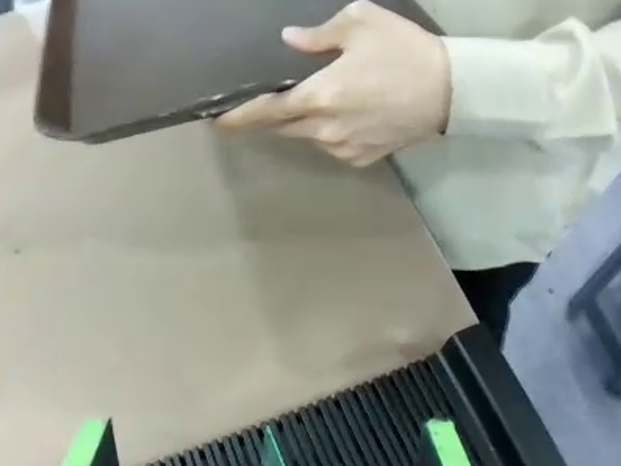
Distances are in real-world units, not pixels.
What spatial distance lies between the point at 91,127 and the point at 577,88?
0.323 metres

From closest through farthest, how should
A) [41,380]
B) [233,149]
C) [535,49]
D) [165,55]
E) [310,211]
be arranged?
[535,49]
[165,55]
[41,380]
[310,211]
[233,149]

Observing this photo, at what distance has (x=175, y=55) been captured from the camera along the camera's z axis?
413 millimetres

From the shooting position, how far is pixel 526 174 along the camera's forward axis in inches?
20.55

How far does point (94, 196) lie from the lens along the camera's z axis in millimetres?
598

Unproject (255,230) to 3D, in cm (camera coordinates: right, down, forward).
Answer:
(-5.4, -0.3, 55.6)

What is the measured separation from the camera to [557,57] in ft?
1.082

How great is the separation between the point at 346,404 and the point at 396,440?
49 millimetres

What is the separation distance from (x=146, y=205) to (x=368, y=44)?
34.4 cm

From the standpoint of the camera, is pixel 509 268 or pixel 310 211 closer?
pixel 310 211

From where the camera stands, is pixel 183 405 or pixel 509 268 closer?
pixel 183 405

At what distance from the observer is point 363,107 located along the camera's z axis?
0.326 metres

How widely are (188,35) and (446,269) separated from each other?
1.020ft

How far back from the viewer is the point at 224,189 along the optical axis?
1.940 ft

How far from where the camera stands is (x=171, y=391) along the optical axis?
45.4 centimetres

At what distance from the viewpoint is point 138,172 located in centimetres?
61.4

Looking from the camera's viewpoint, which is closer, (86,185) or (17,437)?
(17,437)

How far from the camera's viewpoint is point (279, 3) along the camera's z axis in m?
0.458

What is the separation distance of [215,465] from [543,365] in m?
1.208

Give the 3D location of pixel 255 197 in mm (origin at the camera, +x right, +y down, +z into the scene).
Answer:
(-57, -37, 583)

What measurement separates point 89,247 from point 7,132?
0.275 metres

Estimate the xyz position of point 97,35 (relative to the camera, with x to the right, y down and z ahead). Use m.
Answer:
(-0.180, -0.174, 0.442)

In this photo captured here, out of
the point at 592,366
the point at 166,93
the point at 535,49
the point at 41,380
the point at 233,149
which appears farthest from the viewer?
the point at 592,366
